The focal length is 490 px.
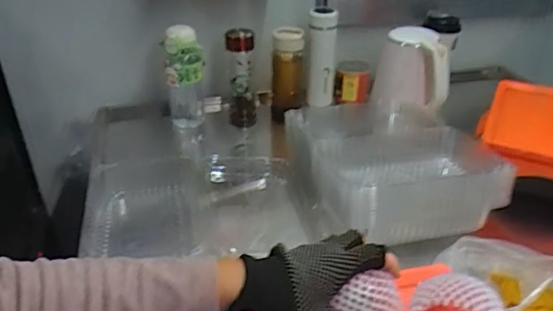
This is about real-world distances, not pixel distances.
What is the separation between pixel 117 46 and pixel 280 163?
49.8cm

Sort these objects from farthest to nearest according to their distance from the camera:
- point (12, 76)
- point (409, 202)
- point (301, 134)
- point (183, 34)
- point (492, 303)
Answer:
point (12, 76) > point (183, 34) > point (301, 134) > point (409, 202) > point (492, 303)

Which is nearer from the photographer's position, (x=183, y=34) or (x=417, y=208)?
(x=417, y=208)

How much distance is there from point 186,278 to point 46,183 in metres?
0.995

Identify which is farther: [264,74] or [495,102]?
[264,74]

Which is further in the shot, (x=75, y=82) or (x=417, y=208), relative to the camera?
(x=75, y=82)

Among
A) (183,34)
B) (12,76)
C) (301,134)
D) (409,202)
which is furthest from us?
(12,76)

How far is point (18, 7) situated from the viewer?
3.613 ft

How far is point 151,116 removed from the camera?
1209mm

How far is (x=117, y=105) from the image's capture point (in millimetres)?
1205

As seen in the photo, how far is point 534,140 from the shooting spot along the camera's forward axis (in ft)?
3.244

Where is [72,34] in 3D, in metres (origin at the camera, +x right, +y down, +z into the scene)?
(-0.474, -0.282, 1.137)

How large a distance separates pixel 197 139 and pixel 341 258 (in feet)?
2.373

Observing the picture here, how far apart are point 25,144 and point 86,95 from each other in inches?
8.06

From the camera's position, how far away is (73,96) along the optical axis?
1.199 metres

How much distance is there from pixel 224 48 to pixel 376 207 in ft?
1.826

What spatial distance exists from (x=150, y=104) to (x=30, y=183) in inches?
14.58

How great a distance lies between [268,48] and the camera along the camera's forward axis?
1158 mm

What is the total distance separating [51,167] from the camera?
1.250m

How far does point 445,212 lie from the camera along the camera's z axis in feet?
2.392

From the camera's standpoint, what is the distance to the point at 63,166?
1.243 m

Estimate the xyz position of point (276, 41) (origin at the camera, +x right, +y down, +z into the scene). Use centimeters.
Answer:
(0.1, -25.5, 109.1)

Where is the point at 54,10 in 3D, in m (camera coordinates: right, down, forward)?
(-0.505, -0.330, 1.109)
